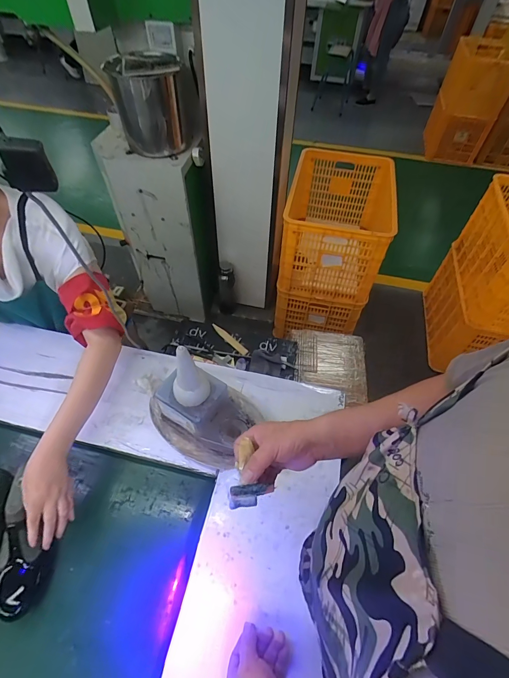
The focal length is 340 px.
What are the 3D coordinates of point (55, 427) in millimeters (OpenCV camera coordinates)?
(-381, 170, 647)

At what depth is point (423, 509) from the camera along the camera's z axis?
25.0cm

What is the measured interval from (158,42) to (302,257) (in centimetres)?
94.1

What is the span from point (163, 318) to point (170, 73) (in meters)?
1.25

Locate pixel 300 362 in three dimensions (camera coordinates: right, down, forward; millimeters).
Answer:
(149, 77, 1096)

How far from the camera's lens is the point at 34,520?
0.60 meters

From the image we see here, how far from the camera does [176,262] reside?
5.540 feet

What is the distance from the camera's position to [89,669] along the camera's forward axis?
0.57 meters

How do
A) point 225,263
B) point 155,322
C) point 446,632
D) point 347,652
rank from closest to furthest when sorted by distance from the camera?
point 446,632
point 347,652
point 225,263
point 155,322

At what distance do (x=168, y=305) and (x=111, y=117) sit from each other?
930mm

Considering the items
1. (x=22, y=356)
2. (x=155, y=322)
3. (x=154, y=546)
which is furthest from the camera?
(x=155, y=322)

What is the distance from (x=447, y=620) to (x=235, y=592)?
50.5 cm

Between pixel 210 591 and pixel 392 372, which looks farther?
pixel 392 372

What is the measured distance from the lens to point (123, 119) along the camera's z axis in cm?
122.2

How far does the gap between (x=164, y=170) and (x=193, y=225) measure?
0.27m

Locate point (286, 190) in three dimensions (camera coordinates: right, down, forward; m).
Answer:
(0.172, -0.801, 1.815)

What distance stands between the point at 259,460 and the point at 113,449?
0.41m

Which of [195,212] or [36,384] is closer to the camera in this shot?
[36,384]

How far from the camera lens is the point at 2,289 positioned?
0.78 meters

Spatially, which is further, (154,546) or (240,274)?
(240,274)

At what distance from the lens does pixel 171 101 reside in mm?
1196

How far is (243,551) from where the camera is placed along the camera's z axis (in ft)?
2.03

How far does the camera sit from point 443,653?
0.18m
